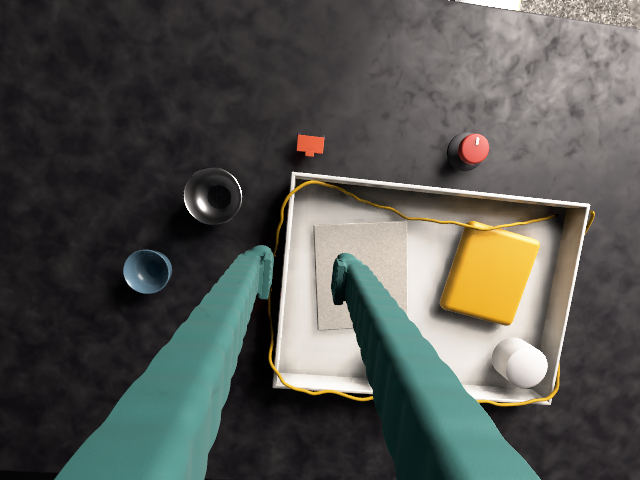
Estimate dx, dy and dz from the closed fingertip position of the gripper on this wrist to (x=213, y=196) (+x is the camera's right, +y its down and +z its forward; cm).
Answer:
(-18.9, -11.9, 27.5)

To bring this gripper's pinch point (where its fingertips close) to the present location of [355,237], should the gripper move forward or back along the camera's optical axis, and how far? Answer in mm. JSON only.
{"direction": "forward", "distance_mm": 294}

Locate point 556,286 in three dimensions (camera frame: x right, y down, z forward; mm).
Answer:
(497, 98, 623)

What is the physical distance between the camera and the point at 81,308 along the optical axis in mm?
593

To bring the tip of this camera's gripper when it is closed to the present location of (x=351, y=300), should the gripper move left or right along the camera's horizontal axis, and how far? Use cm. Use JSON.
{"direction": "right", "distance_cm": 4.2}

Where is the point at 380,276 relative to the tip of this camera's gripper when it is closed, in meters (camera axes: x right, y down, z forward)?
(0.141, 0.040, 0.305)

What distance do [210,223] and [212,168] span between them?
9.9 centimetres

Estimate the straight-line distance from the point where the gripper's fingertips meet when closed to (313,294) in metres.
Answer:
0.318

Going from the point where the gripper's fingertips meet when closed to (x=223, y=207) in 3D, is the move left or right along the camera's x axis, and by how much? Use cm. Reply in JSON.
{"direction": "left", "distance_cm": 17.1}

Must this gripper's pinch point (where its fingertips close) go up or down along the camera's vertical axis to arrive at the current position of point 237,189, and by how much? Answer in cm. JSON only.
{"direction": "up", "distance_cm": 13.1}

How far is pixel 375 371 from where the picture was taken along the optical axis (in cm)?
13.3

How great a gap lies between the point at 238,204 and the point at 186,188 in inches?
3.70

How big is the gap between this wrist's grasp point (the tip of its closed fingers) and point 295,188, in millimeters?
268

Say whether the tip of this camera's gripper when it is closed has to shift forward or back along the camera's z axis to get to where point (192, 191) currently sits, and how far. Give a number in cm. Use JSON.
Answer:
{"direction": "forward", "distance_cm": 25.1}

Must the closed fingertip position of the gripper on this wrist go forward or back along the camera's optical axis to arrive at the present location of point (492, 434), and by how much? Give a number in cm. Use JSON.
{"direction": "back", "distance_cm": 22.3}

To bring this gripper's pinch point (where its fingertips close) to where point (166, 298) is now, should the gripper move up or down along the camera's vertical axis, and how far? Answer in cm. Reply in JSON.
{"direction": "down", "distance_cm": 8.4}

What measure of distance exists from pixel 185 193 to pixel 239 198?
94mm

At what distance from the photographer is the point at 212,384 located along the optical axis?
0.092 m

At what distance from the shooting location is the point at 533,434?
0.680m

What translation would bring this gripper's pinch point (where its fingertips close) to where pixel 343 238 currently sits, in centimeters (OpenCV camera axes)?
(6.5, -3.7, 29.2)
